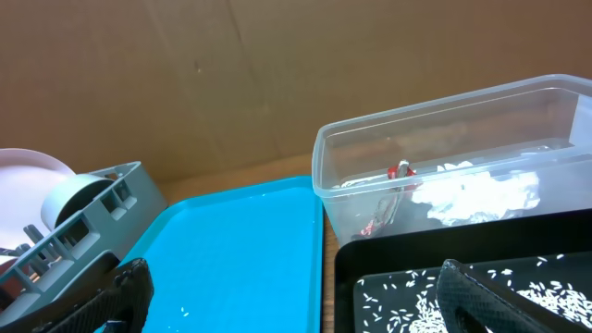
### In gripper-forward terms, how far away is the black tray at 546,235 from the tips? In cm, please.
The black tray at 546,235 is 14.4 cm ahead.

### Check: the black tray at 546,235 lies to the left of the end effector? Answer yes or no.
No

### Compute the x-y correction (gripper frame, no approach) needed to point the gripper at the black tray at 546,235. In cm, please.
Move the gripper 22.3 cm to the right and 9.5 cm down.

